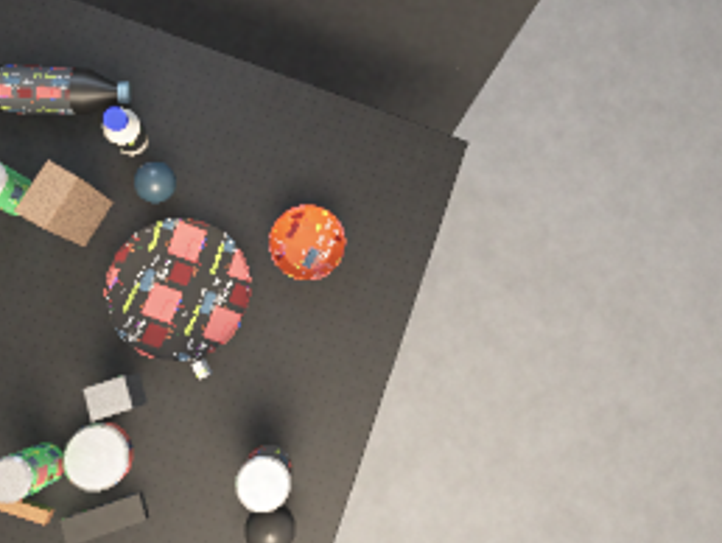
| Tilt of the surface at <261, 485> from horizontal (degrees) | 0 |
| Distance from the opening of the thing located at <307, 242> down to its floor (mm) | 36 |
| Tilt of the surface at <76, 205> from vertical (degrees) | 1 |
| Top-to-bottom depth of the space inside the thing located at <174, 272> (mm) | 21 |
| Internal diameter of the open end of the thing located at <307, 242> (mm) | 103 |
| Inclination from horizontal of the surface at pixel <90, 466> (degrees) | 0 |
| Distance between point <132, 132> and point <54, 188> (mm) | 152 |
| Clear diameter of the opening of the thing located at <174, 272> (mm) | 195 |
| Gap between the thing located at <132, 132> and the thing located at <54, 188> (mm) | 69 |
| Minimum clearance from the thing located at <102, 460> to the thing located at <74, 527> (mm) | 20 |
